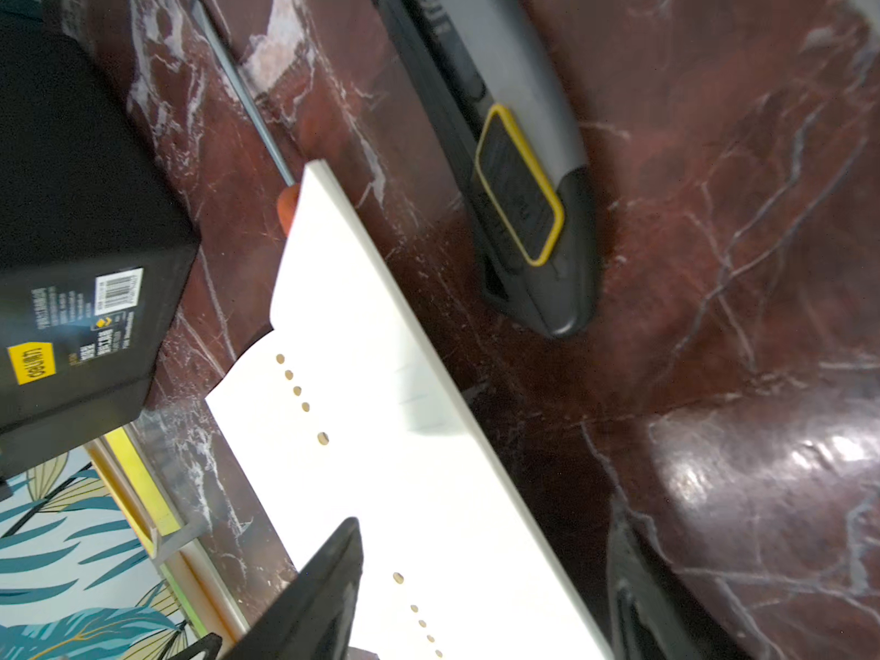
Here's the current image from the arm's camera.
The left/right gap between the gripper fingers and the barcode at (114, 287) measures 8.0 in to the left.
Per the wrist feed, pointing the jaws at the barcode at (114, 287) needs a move up.
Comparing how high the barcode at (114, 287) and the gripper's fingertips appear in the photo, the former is higher.
